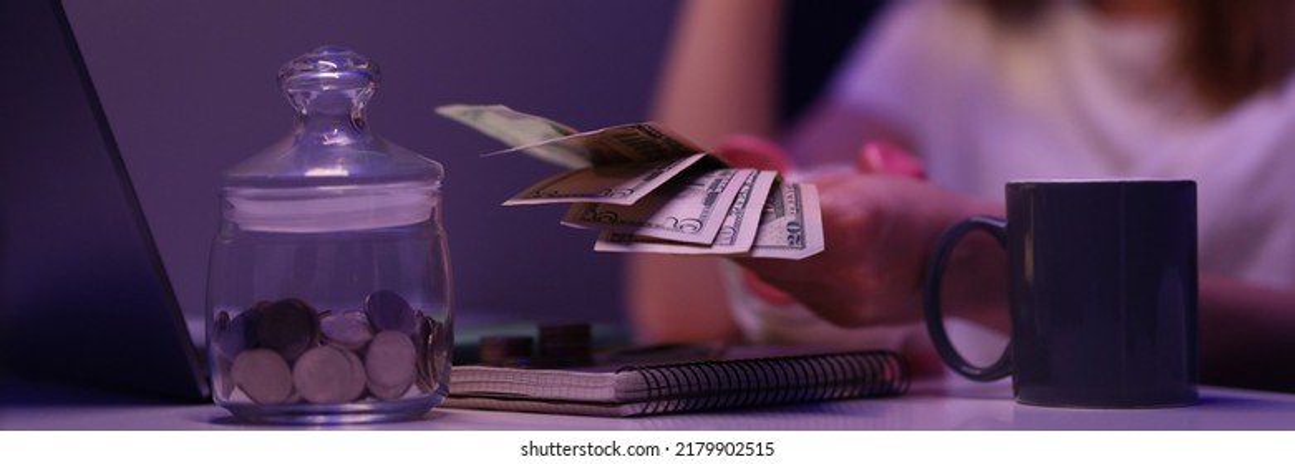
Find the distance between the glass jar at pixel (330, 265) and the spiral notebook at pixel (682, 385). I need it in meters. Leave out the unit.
0.160
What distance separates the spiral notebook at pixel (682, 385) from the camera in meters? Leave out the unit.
1.074
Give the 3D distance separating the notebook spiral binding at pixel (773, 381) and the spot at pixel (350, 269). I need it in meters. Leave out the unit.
0.195
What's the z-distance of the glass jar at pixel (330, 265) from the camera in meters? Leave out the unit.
1.067
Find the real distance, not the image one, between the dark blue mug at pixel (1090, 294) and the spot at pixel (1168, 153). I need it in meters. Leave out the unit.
0.378
